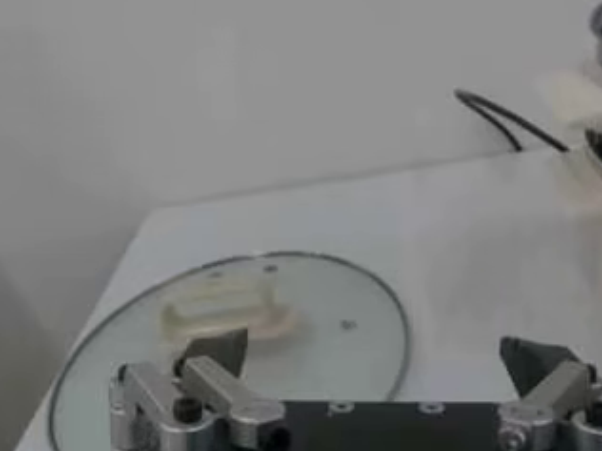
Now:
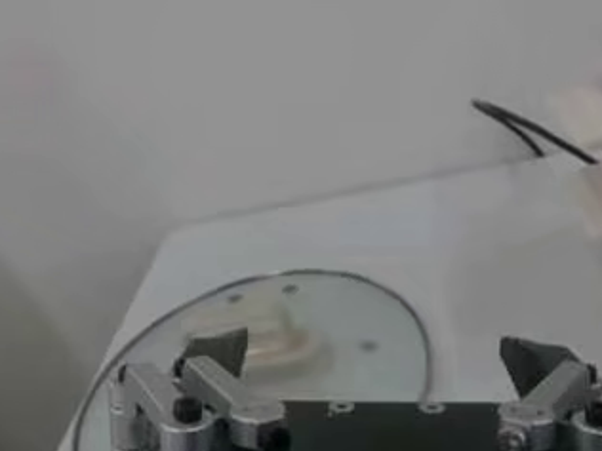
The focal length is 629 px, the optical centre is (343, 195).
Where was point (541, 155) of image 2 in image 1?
[521, 149]
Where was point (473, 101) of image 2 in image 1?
[455, 91]
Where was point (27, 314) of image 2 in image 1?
[0, 293]
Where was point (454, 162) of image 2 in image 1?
[435, 153]
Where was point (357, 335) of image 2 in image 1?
[336, 315]
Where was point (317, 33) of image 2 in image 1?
[305, 18]
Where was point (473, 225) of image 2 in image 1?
[452, 213]
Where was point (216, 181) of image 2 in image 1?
[198, 163]
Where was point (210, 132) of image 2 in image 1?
[194, 113]
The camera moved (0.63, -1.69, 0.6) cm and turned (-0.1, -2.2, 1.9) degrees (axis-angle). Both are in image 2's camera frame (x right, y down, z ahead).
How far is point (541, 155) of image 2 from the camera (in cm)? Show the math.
Same point in image 1: (521, 149)
Lens distortion: small
Without the rotation = (521, 149) rotated by (0.1, 2.2, -1.9) degrees = (546, 141)
Disparity in y = 141 − 155 = -14 px
Pixels from centre = 141 − 195 = -54 px
Depth = (focal length × move down − pixels from centre × move ahead) / disparity = (629 × (-1.69) − (-54) × 0.6) / (-14) = (-1063.01 − (-32.4)) / (-14) = -1030.61 / (-14) = 73.6 cm
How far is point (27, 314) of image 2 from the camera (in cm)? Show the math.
Same point in image 1: (0, 293)
Lens distortion: small
Without the rotation = (0, 293) rotated by (0.1, 2.2, -1.9) degrees = (34, 301)
Disparity in y = 301 − 314 = -13 px
Pixels from centre = 301 − 195 = 106 px
Depth = (focal length × move down − pixels from centre × move ahead) / disparity = (629 × (-1.69) − 106 × 0.6) / (-13) = (-1063.01 − 63.6) / (-13) = -1126.61 / (-13) = 86.7 cm
